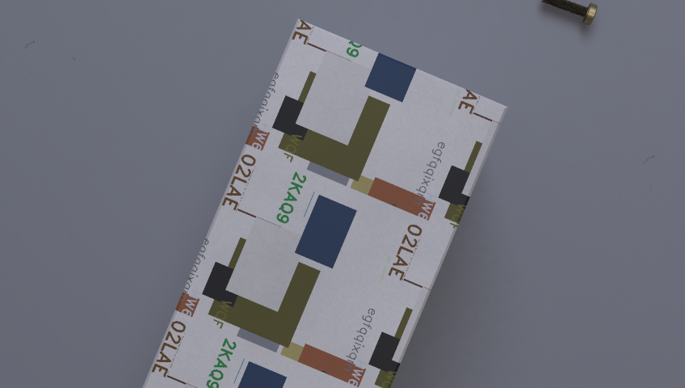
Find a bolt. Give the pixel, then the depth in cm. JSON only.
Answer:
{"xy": [575, 9], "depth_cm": 42.5}

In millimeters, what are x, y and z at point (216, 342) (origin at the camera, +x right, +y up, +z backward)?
(-37, -43, -351)

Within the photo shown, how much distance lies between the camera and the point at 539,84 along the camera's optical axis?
0.430 m

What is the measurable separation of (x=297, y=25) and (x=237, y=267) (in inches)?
2.88

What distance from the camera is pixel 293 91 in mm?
352

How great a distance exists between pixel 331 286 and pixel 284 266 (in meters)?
0.015

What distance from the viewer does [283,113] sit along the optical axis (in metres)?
0.352

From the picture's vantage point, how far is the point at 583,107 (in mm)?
430

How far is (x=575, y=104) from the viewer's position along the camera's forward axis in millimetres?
430

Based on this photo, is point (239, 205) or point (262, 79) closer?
point (239, 205)

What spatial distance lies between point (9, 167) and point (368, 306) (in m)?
0.155

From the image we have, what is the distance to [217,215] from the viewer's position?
1.153 feet

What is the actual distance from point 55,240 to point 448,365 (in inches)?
5.82

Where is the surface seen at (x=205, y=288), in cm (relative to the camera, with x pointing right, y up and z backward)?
(-4.0, -2.8, -35.1)

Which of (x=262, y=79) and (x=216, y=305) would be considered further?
(x=262, y=79)

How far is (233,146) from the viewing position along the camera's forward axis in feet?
1.409

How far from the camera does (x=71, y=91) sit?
1.410ft
